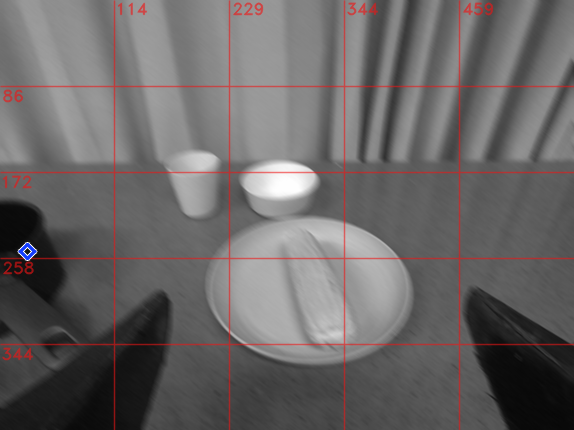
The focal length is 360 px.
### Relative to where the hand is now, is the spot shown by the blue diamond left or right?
left

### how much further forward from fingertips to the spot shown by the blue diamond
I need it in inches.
8.5

